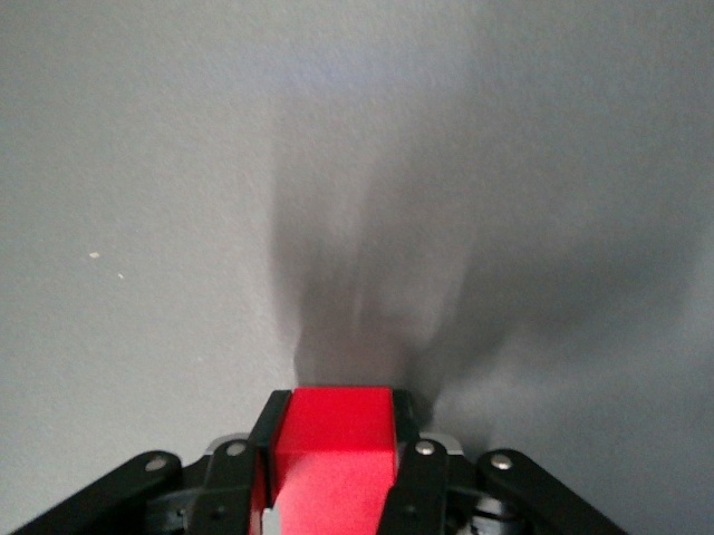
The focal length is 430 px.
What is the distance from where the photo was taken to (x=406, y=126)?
0.431 ft

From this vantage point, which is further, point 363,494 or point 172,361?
point 172,361

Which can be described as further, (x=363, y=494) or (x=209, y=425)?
(x=209, y=425)

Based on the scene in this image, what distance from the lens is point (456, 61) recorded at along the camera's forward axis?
0.124 meters

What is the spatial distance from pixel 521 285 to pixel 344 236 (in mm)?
60

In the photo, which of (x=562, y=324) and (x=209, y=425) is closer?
(x=562, y=324)

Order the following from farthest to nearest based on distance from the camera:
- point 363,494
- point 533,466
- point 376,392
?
point 376,392
point 363,494
point 533,466

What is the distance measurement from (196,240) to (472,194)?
3.74 inches

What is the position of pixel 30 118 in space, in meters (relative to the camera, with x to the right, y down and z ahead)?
(-0.113, -0.052, 0.147)

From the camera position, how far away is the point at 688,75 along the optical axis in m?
0.117

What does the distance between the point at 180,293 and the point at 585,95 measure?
0.148 m

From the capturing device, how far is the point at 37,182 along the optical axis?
15.4cm

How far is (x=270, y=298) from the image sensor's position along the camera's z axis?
0.154 meters

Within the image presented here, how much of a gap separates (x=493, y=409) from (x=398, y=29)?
0.129 meters

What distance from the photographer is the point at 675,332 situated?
5.43 inches

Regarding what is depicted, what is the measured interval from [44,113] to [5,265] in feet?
0.208

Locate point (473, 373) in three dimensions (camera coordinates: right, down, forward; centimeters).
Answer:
(4.0, 3.7, 15.2)

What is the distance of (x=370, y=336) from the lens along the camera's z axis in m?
0.153

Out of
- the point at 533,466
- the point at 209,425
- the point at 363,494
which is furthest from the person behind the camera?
the point at 209,425

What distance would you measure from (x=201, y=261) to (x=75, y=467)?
0.403 ft

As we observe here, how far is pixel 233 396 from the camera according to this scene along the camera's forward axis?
16.8 centimetres

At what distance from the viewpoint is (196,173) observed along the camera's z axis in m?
0.145

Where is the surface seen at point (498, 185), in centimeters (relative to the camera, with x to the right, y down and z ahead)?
(4.3, -2.6, 13.3)
